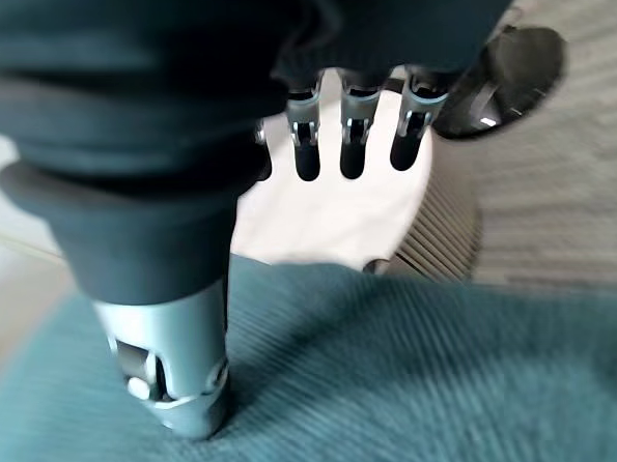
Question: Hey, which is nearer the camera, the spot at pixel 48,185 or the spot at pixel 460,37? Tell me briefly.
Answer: Looks like the spot at pixel 48,185.

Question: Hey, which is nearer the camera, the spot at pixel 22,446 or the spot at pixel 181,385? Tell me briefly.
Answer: Looks like the spot at pixel 181,385.

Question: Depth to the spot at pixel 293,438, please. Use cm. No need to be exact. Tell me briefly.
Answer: Around 9 centimeters.

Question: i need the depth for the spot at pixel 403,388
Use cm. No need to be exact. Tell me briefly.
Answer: 8 centimeters or so.

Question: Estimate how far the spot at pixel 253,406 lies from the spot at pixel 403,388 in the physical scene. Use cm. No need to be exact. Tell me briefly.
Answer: Close to 5 centimeters.

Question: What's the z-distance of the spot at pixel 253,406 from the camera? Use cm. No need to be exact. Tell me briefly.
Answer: Approximately 10 centimeters.

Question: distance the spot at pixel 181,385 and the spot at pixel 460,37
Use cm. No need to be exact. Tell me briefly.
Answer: Somewhere around 10 centimeters.

